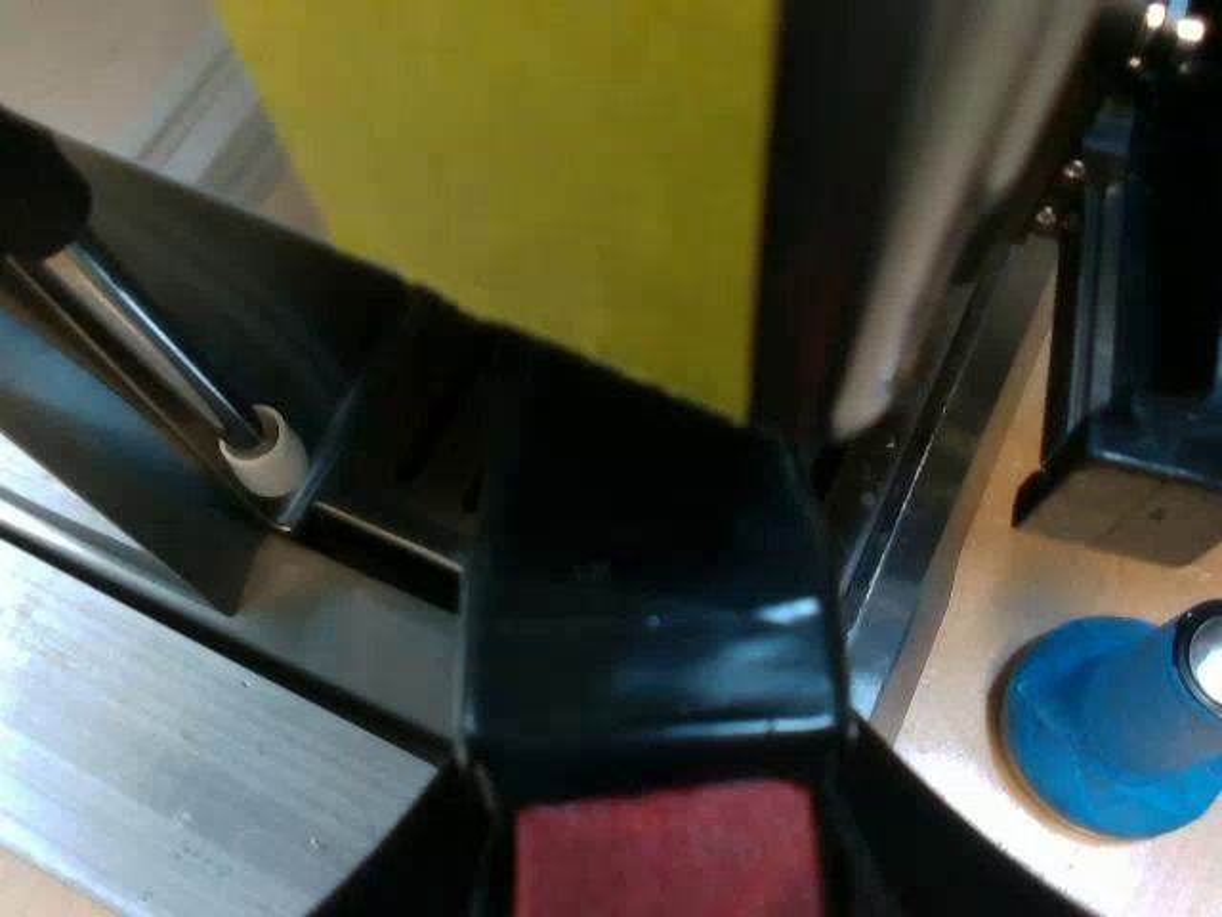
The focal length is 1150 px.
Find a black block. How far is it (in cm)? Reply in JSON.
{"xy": [1146, 383], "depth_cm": 11.6}
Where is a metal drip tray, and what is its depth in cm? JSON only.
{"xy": [172, 765], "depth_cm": 23.6}
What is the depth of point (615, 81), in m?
0.044
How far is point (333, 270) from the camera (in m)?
0.235
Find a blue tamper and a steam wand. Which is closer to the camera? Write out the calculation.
Blue tamper: pixel (1117, 717), depth ≈ 24.2 cm
Steam wand: pixel (153, 354), depth ≈ 19.1 cm
Depths: 19.1 < 24.2
Closer to the camera: steam wand
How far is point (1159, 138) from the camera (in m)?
0.124
